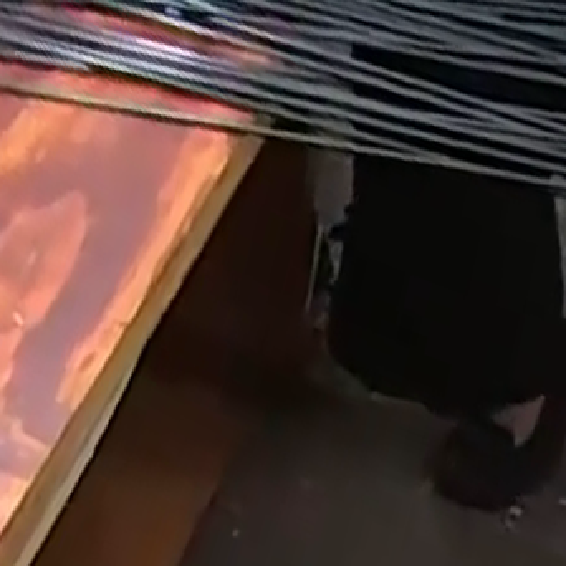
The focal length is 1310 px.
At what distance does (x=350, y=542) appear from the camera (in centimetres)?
129.7

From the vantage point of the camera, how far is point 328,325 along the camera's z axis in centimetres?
135.0

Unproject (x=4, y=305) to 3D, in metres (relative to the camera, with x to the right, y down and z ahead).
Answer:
(-0.085, 0.007, 0.409)

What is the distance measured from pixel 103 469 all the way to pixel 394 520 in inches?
11.36

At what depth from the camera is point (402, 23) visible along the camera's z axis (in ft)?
1.643

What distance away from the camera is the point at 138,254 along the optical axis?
1.382 ft

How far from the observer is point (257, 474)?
4.254 ft

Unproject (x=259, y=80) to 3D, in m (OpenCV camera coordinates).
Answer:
(-0.009, -0.075, 0.489)

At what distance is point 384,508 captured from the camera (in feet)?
4.237

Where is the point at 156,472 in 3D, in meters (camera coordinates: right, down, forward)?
(-0.122, 0.184, 1.285)

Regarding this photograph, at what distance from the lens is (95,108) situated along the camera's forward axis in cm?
47.9

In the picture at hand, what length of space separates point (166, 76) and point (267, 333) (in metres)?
0.815

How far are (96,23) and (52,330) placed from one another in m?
0.161

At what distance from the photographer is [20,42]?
0.509 m

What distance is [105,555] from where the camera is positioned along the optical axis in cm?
128.0

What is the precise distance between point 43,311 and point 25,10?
0.537 ft

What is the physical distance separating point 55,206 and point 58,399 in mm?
86

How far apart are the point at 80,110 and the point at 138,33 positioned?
0.048 metres
